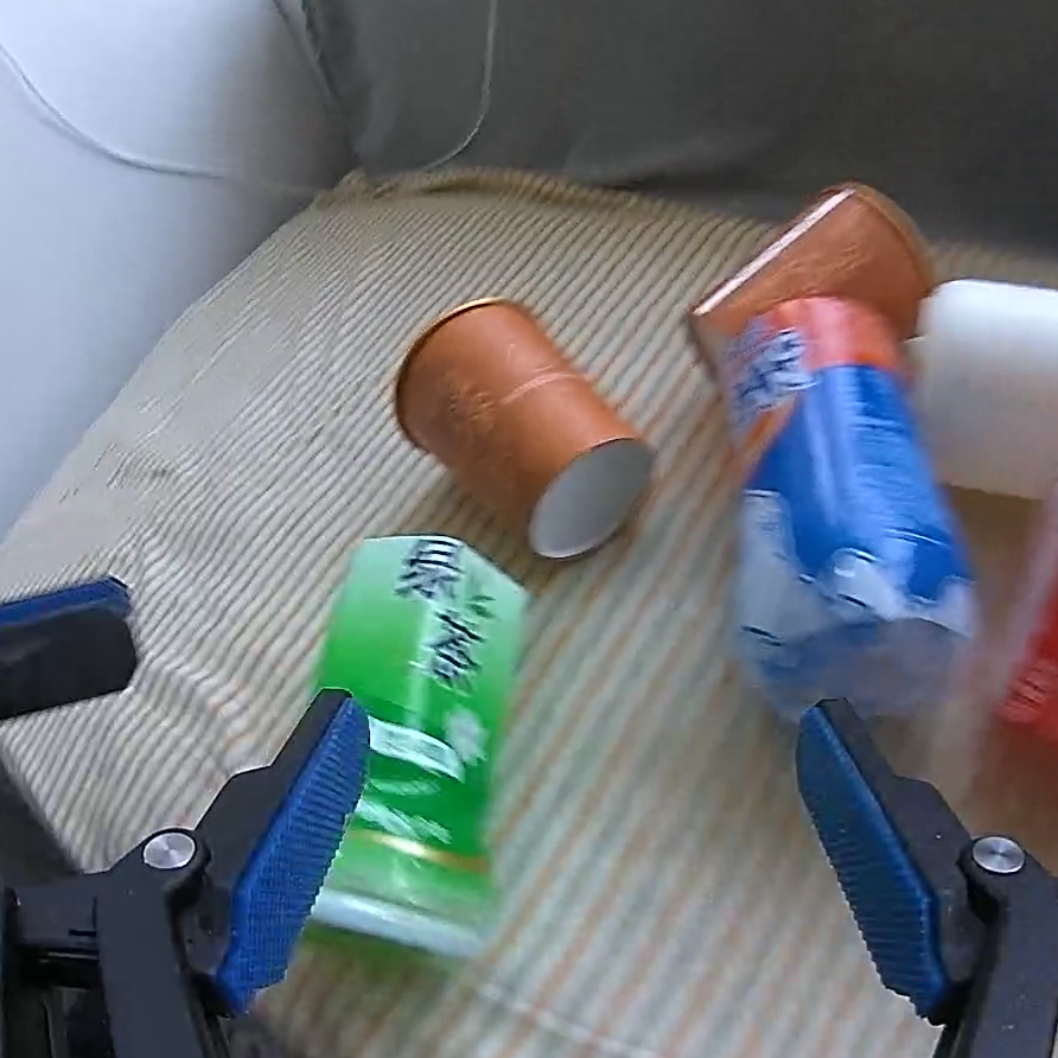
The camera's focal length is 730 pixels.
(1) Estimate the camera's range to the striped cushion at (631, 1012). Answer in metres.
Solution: Its depth is about 0.158m.
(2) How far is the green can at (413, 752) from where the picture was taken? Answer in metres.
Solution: 0.169m from the camera.
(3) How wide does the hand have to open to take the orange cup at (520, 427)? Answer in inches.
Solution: The orange cup at (520, 427): about 2.2in.
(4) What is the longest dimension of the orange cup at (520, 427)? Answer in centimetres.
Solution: 10.1cm.
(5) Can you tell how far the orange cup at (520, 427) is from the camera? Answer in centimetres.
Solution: It's roughly 23.1cm from the lens.
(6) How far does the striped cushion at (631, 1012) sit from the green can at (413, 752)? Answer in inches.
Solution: Looks like 3.5in.
